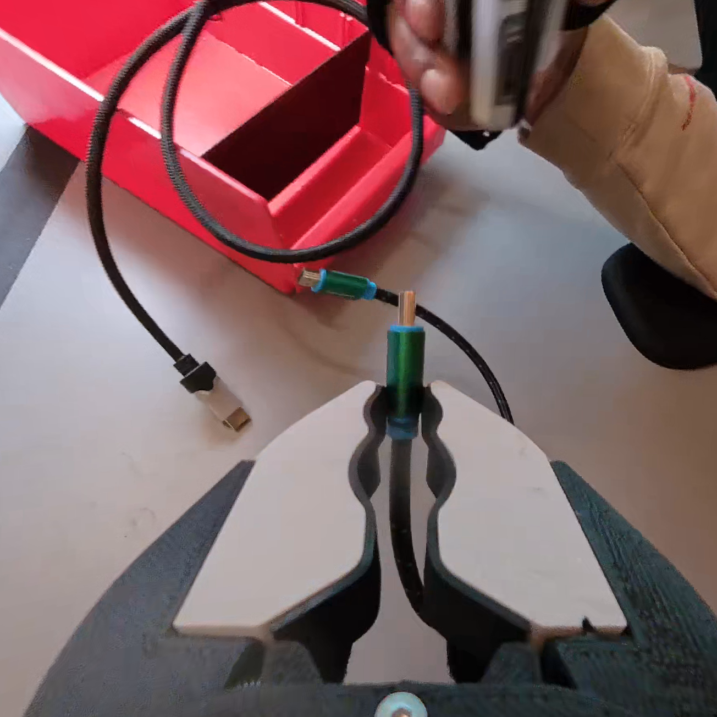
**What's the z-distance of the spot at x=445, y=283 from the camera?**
About 37.5 cm

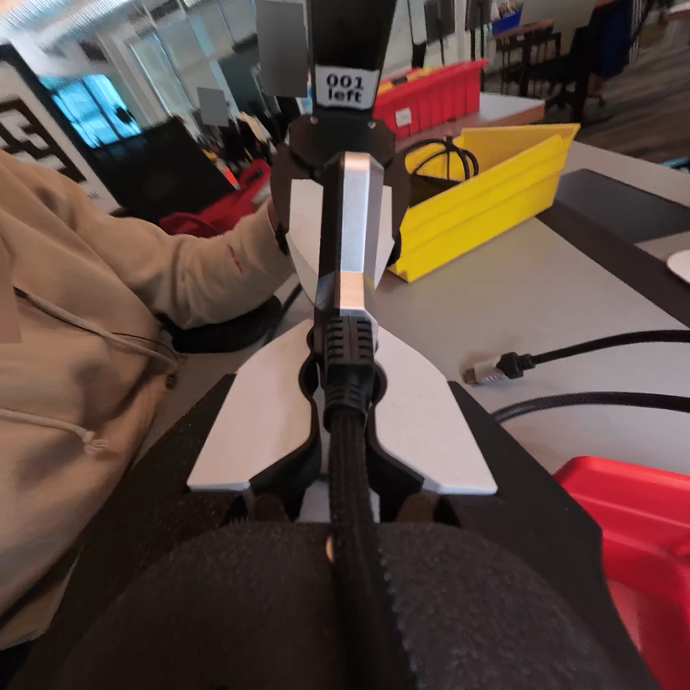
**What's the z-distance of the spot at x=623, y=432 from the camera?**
About 20.5 cm

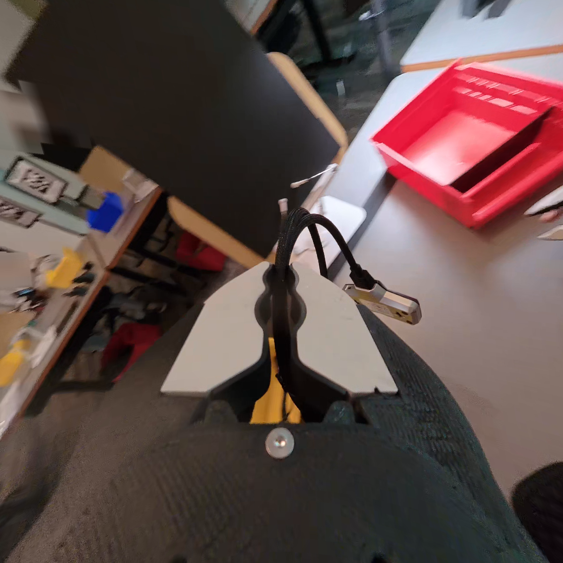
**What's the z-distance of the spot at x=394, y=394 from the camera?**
About 6.3 cm

